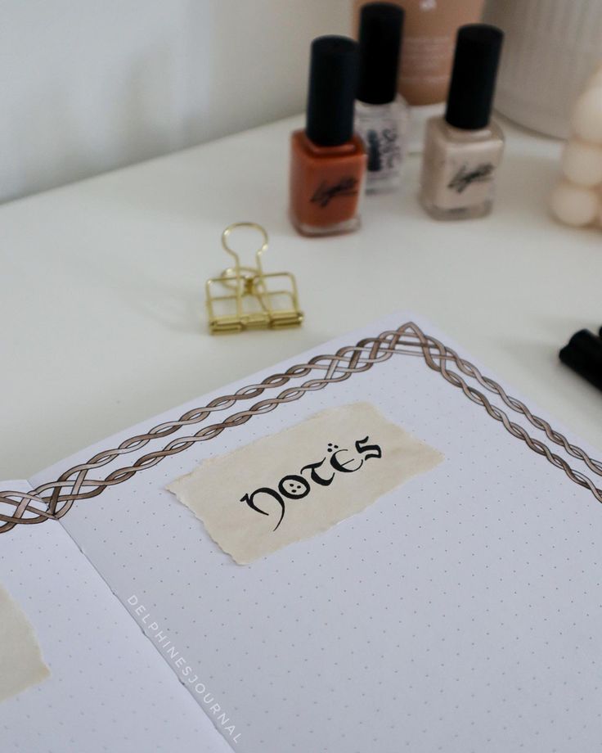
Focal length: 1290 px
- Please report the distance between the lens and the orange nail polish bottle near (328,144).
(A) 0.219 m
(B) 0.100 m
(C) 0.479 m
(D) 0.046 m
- C
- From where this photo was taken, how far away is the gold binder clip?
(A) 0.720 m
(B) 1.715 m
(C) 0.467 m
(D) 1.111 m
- C
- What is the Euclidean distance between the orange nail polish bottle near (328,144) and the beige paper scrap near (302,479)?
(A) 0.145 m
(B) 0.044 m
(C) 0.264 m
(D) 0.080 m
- A
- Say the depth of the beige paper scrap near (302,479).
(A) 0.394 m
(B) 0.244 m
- A
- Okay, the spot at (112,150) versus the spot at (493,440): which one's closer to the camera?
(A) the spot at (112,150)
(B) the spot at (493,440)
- B
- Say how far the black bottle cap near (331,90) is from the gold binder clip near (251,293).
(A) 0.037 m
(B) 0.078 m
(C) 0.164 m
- B
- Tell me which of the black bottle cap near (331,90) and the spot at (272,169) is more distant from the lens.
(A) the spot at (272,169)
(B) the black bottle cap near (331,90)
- A
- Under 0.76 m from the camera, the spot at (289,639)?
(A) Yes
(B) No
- A
